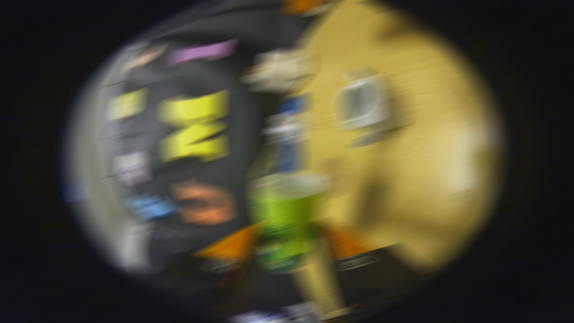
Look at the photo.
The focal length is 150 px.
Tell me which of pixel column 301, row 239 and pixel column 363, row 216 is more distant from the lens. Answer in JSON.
{"result": "pixel column 363, row 216"}

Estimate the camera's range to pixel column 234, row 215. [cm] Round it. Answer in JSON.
{"result_cm": 69}

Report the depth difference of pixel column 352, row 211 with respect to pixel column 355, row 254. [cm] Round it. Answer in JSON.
{"result_cm": 15}

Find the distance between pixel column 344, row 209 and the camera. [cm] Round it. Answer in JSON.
{"result_cm": 25}

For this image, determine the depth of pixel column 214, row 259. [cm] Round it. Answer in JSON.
{"result_cm": 6}

